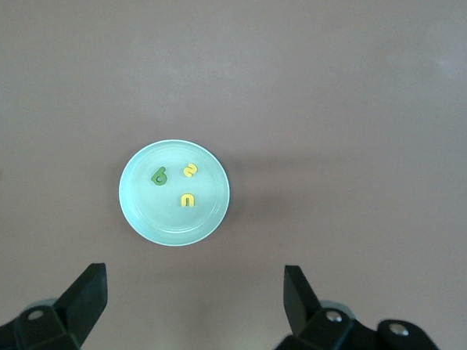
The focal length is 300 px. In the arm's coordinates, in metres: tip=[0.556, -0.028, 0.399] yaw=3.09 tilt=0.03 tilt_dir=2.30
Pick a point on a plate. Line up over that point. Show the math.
Plate: pixel (163, 221)
Spot straight below the gripper: (205, 165)
Gap right in the image ≈ -0.083 m
Gap up in the image ≈ -0.104 m
Image right, in the arm's axes = (cos(yaw), sin(yaw)) = (cos(3.09), sin(3.09)) = (-0.999, 0.052)
Image up, in the arm's axes = (-sin(yaw), cos(yaw)) = (-0.052, -0.999)
Move = gap right * image right + gap up * image up = -0.083 * (-0.999, 0.052) + (-0.104) * (-0.052, -0.999) = (0.088, 0.100) m
Goal = tip + move = (0.556, -0.028) + (0.088, 0.100) = (0.644, 0.072) m
Distance to move = sqrt(0.088^2 + 0.100^2) = 0.133 m
Lined up to begin with (within 0.02 m)? 0.133 >= 0.02, so no
